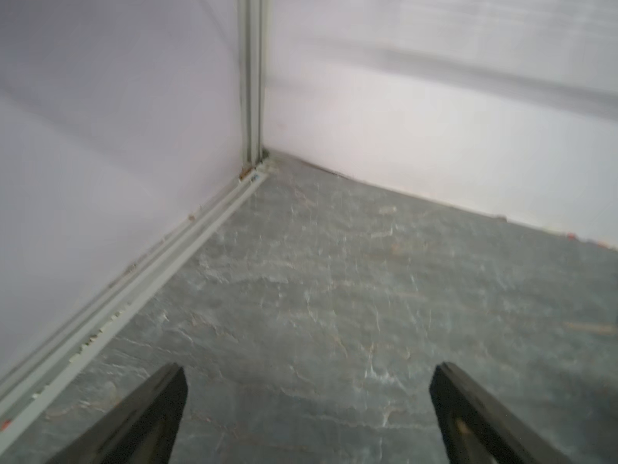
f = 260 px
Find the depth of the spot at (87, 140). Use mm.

230 mm.

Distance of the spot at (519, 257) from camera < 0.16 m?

No.

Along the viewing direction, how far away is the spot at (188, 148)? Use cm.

35.1 cm.

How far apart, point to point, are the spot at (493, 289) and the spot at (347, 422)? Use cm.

23.4 cm.

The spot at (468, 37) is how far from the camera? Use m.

0.356 m.

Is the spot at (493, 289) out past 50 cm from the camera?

No.

